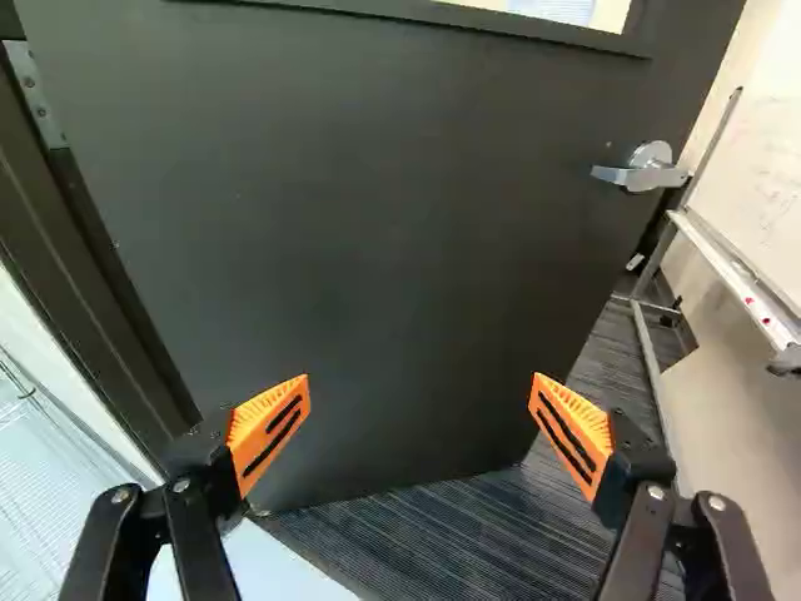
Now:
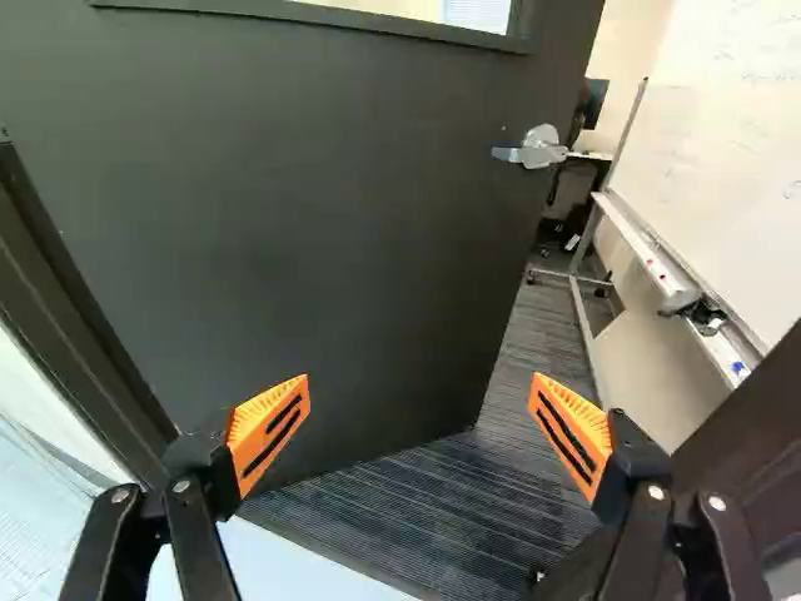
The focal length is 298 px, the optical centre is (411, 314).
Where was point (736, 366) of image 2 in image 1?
out of view
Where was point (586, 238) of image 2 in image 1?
[655, 260]
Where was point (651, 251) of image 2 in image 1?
[748, 286]
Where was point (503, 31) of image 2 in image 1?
[620, 31]
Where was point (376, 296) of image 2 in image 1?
[434, 324]
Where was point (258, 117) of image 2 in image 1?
[332, 127]
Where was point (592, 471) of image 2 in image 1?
on the gripper
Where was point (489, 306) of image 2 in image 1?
[557, 340]
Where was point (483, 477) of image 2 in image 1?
[526, 524]
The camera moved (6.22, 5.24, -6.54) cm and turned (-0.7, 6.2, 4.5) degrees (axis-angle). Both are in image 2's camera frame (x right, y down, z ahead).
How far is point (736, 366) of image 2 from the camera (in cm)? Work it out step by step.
In image 1: out of view, so can't triangulate
Estimated depth ≈ 59.3 cm
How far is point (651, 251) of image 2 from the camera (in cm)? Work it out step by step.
In image 1: (748, 286)
Lens distortion: too large to triangulate
Estimated depth ≈ 102.9 cm
